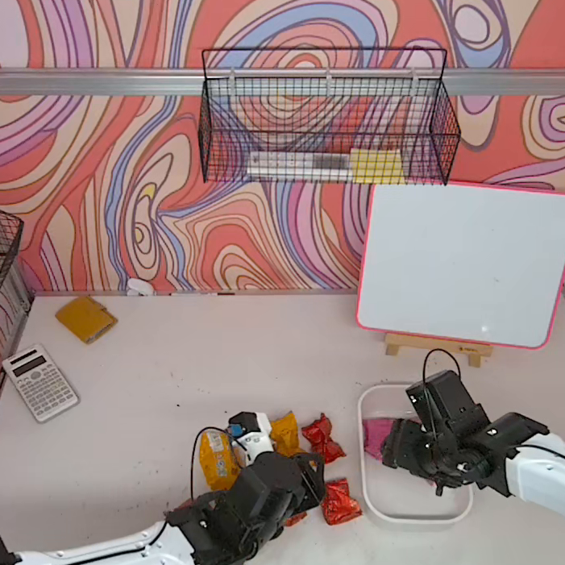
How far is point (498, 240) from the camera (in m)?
1.047
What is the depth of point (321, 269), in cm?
122.2
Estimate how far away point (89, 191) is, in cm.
108.2
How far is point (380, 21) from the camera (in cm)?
87.6
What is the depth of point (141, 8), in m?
0.857
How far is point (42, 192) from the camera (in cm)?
107.6
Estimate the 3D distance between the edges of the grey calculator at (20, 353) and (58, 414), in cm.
15.6
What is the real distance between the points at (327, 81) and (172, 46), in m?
0.240
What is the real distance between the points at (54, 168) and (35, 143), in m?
0.052
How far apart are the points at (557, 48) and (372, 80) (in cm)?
29.0
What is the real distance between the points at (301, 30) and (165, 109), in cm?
25.0
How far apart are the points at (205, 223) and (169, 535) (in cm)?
69.6
